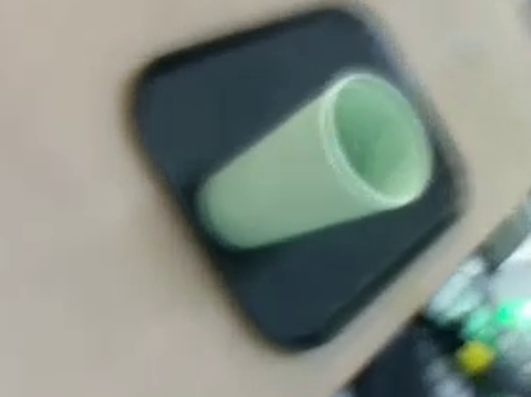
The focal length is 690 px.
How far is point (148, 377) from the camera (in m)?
0.458
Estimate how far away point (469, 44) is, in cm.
84.8
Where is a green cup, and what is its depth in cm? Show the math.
Position in the image: (305, 176)
Opposite edges: (278, 126), (350, 220)
Span in pixels = √((350 - 278)² + (220 - 126)²) = 118 px
Real span ≈ 7.5 cm
Depth = focal length · real span / span in pixels = 690 · 7.5 / 118 = 43.9 cm
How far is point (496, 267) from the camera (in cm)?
99.3
